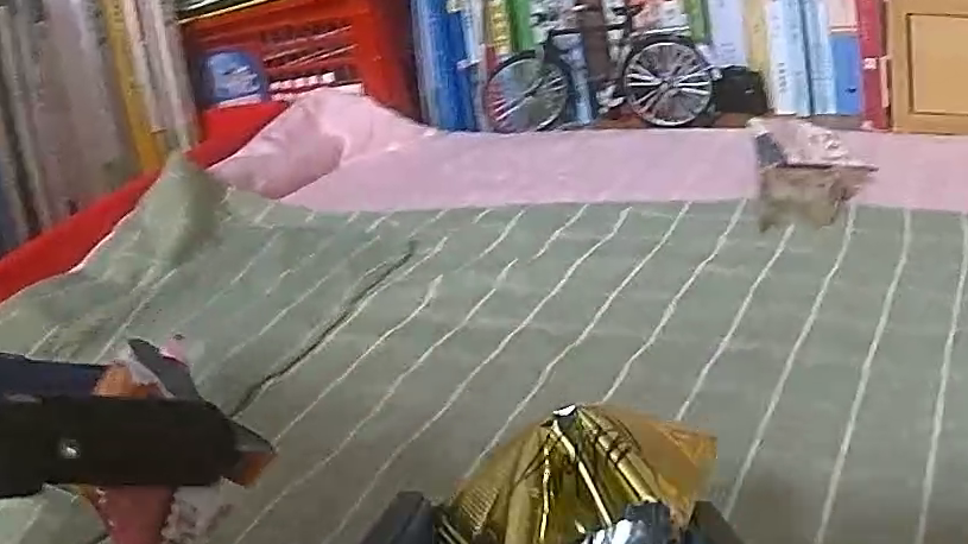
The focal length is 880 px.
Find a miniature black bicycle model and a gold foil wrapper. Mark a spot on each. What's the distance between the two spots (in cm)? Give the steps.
Miniature black bicycle model: pixel (660, 74), depth: about 61.3 cm
Gold foil wrapper: pixel (575, 470), depth: about 13.2 cm
Offset in the image plane: about 20.2 cm
Depth offset = 61.3 - 13.2 = 48.1 cm
Straight-line distance = sqrt(offset in the image plane^2 + depth offset^2) = sqrt(20.2^2 + 48.1^2) = 52.2 cm
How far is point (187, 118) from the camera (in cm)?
70.7
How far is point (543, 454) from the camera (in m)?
0.133
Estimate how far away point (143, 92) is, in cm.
66.9
